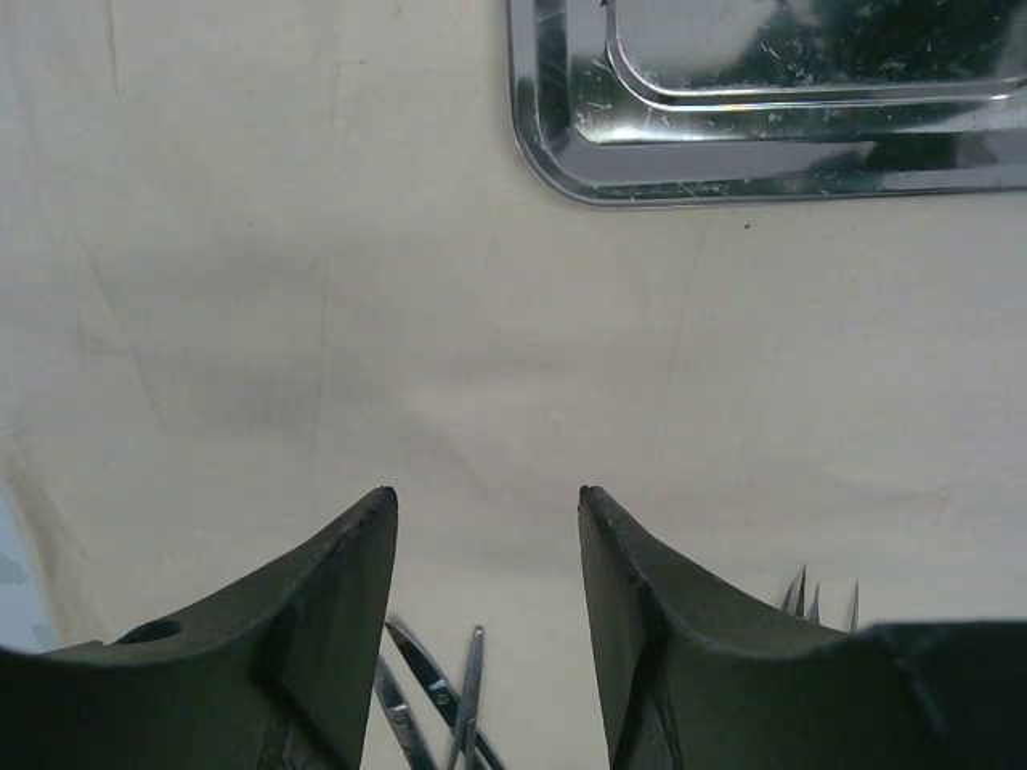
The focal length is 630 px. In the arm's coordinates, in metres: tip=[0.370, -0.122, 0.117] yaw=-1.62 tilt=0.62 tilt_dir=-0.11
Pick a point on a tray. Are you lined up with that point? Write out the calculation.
Tray: at (722, 180)
Where the gripper would land if lowered straight down: (488, 396)
Error right in the image ≈ 0.086 m
Error up in the image ≈ 0.081 m
Image right, in the arm's axes = (cos(yaw), sin(yaw)) = (cos(-1.62), sin(-1.62)) = (-0.049, -0.999)
Image up, in the arm's axes = (-sin(yaw), cos(yaw)) = (0.999, -0.049)
Move = error right * image right + error up * image up = 0.086 * (-0.049, -0.999) + 0.081 * (0.999, -0.049) = (0.077, -0.090) m
New position = tip + move = (0.370, -0.122) + (0.077, -0.090) = (0.447, -0.212) m
Distance to move = sqrt(0.077^2 + (-0.090)^2) = 0.118 m
Lined up (within 0.02 m)? 0.118 >= 0.02, so no
